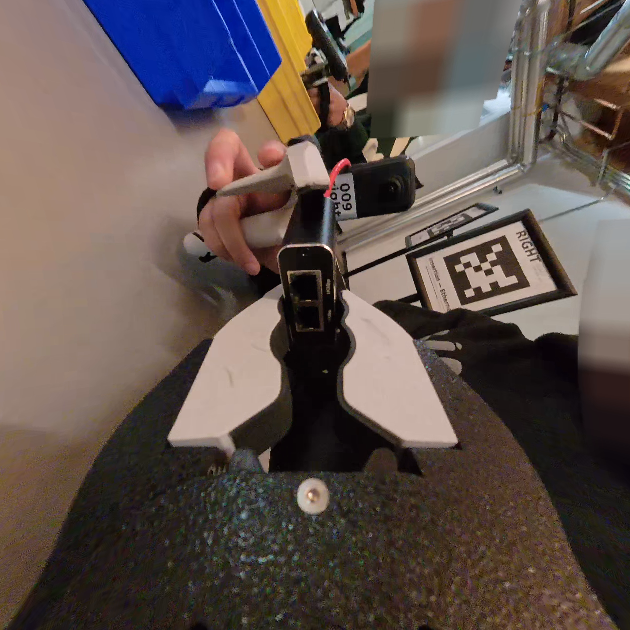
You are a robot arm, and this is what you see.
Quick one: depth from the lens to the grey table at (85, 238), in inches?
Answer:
About 6.7 inches from the camera.
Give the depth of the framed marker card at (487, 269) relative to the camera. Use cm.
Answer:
Around 68.0 centimeters.
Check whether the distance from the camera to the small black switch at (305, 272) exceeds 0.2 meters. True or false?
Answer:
False.
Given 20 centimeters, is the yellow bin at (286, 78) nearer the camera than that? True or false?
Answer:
False.
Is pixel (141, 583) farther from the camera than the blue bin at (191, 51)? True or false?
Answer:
False.
